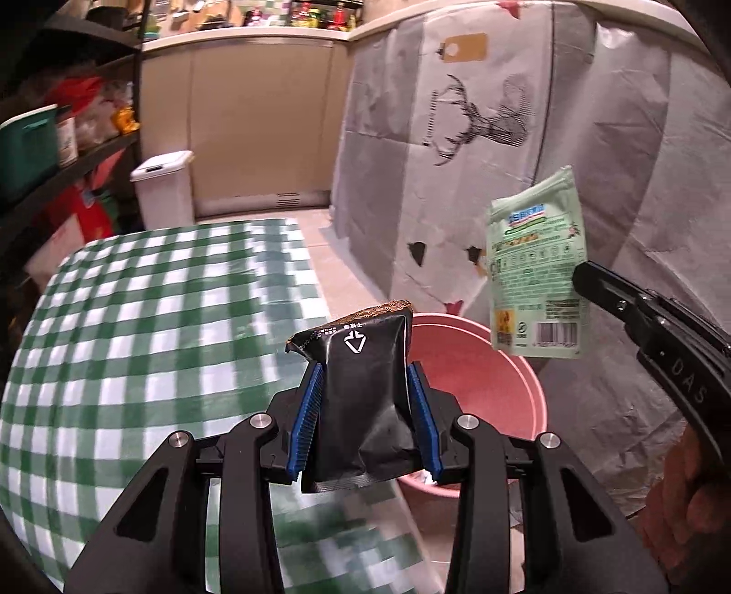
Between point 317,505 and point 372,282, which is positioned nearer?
point 317,505

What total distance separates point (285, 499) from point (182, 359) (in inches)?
6.50

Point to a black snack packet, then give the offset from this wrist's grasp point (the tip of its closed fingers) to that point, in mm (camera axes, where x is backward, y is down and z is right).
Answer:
[362,389], offset (12, 5, -1)

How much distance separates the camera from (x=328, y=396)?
0.379 ft

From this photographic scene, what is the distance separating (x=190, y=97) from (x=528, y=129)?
1.095m

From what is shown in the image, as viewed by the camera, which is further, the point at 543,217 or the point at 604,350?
the point at 604,350

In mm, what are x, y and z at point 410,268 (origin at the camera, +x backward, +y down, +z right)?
(-658, -68, 105)

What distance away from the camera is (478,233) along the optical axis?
45.4 cm

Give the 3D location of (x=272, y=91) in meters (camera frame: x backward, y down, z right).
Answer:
(-0.819, -0.789, -0.360)

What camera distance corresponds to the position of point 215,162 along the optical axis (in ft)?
3.012

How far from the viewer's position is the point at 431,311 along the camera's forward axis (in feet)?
2.038

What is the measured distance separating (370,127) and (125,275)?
0.719m

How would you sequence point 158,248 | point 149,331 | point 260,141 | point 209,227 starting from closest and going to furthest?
1. point 149,331
2. point 158,248
3. point 209,227
4. point 260,141

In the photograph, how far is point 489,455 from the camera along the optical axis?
0.193ft

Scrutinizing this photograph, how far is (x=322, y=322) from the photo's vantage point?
29.9cm

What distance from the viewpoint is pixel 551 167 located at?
0.933 feet

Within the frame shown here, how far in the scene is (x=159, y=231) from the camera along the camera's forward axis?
395 millimetres

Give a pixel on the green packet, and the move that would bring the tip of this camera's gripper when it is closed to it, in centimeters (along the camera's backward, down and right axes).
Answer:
(534, 270), offset (-2.8, -5.3, 11.0)

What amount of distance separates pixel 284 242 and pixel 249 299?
0.467 ft

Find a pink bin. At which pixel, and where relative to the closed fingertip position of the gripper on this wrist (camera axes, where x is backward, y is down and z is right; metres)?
[484,365], offset (-0.256, 0.067, 0.177)
